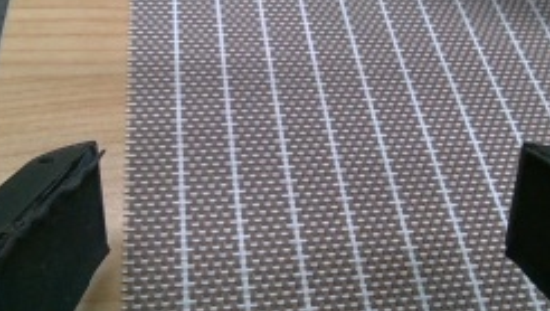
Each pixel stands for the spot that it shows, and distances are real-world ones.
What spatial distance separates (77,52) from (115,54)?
1.0 cm

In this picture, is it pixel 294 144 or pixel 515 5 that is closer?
pixel 294 144

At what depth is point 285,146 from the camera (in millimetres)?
122

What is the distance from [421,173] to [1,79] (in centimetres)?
11.0

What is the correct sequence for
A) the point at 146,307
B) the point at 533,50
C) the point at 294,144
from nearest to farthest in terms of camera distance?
1. the point at 146,307
2. the point at 294,144
3. the point at 533,50

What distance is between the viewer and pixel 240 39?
137 millimetres

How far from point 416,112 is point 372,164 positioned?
2.1cm

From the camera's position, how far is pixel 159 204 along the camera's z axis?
0.365 feet

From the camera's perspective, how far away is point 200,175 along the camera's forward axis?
0.12 metres

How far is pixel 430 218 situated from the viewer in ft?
0.38

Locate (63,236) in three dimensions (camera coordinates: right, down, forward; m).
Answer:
(-0.032, 0.012, 0.073)

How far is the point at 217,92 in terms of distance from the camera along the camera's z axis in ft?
0.42

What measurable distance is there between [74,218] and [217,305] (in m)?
0.04

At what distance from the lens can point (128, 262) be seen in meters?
0.10

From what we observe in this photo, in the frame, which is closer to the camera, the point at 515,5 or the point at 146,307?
the point at 146,307

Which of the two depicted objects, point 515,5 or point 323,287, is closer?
point 323,287

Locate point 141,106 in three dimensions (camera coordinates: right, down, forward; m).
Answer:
(-0.034, -0.013, 0.124)

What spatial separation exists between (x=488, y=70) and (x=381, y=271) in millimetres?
71

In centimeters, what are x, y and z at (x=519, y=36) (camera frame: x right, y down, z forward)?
(7.5, -3.6, 14.9)

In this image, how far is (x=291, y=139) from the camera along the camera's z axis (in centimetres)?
12.3

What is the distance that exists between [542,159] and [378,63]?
64 millimetres

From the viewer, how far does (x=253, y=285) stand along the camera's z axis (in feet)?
0.34

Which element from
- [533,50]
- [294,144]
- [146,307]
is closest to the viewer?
[146,307]
